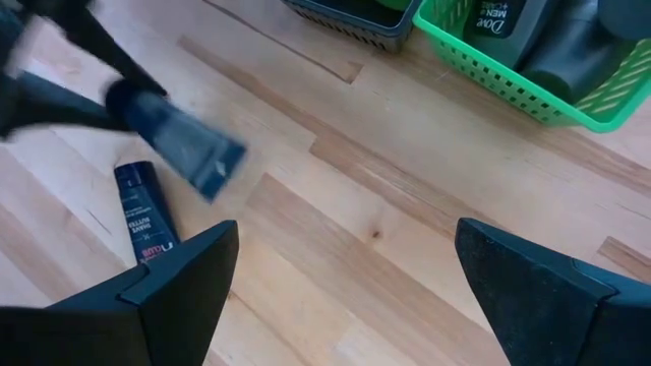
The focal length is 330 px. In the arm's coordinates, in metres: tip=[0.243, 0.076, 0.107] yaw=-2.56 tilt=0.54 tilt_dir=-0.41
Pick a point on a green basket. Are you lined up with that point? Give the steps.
Green basket: at (602, 112)
Going straight down, the gripper lands at: (395, 223)
Gap right in the picture ≈ 0.104 m
Gap up in the picture ≈ 0.058 m
Picture right, in the arm's axes = (cos(yaw), sin(yaw)) = (cos(-2.56), sin(-2.56)) = (-0.836, -0.549)
Picture up, in the arm's axes = (-sin(yaw), cos(yaw)) = (0.549, -0.836)
Move = gap right · picture right + gap up · picture up = 0.104 · (-0.836, -0.549) + 0.058 · (0.549, -0.836) = (-0.055, -0.106) m
Goal = tip + move = (0.243, 0.076) + (-0.055, -0.106) = (0.188, -0.030) m
Length of the move = √((-0.055)² + (-0.106)²) = 0.119 m
Lined up (within 0.02 m)? 0.119 ≥ 0.02, so no
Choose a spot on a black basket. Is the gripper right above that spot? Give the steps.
Black basket: at (376, 24)
Going straight down, the gripper lands at: (395, 223)
Gap right in the picture ≈ -0.002 m
Gap up in the picture ≈ 0.109 m
Picture right, in the arm's axes = (cos(yaw), sin(yaw)) = (cos(-2.56), sin(-2.56)) = (-0.836, -0.549)
Picture up, in the arm's axes = (-sin(yaw), cos(yaw)) = (0.549, -0.836)
Move = gap right · picture right + gap up · picture up = -0.002 · (-0.836, -0.549) + 0.109 · (0.549, -0.836) = (0.062, -0.090) m
Goal = tip + move = (0.243, 0.076) + (0.062, -0.090) = (0.305, -0.014) m
Length of the move = √(0.062² + (-0.090)²) = 0.109 m
Lined up (within 0.02 m)? 0.109 ≥ 0.02, so no
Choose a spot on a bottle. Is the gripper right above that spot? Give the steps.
Bottle: at (577, 56)
Going straight down, the gripper lands at: (395, 223)
Gap right in the picture ≈ 0.095 m
Gap up in the picture ≈ 0.087 m
Picture right, in the arm's axes = (cos(yaw), sin(yaw)) = (cos(-2.56), sin(-2.56)) = (-0.836, -0.549)
Picture up, in the arm's axes = (-sin(yaw), cos(yaw)) = (0.549, -0.836)
Move = gap right · picture right + gap up · picture up = 0.095 · (-0.836, -0.549) + 0.087 · (0.549, -0.836) = (-0.032, -0.125) m
Goal = tip + move = (0.243, 0.076) + (-0.032, -0.125) = (0.211, -0.049) m
Length of the move = √((-0.032)² + (-0.125)²) = 0.129 m
Lined up (within 0.02 m)? 0.129 ≥ 0.02, so no
